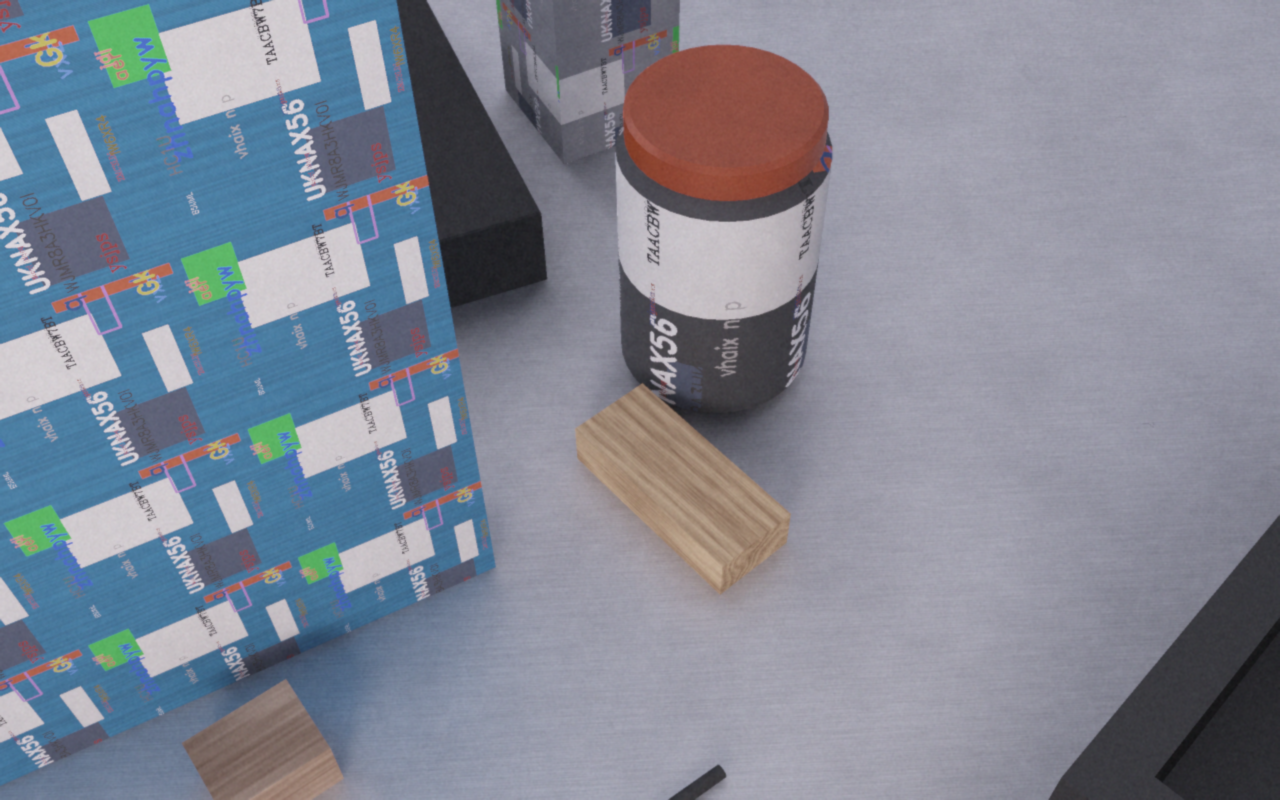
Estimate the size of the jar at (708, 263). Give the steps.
Real span ≈ 14.4 cm
Endpoints: (689, 409), (738, 45)
Span in pixels = √((738 - 689)² + (409 - 45)²) = 367 px
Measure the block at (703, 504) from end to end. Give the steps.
Real span ≈ 8.7 cm
Endpoints: (603, 409), (762, 561)
Span in pixels = √((762 - 603)² + (561 - 409)²) = 220 px
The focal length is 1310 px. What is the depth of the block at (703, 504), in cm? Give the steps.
Distance = focal length × real span / span in pixels = 1310 × 8.7 / 220 = 51.8 cm
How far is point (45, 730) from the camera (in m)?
0.430
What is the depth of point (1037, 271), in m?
0.590
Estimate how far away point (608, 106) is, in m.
0.626
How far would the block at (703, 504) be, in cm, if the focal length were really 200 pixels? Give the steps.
Distance = focal length × real span / span in pixels = 200 × 8.7 / 220 = 7.9 cm
